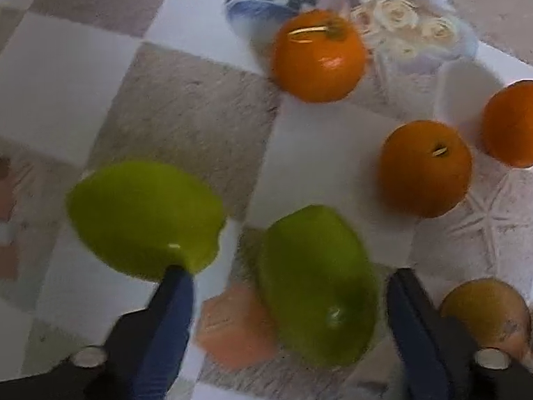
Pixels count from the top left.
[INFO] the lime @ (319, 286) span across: 3.5 cm
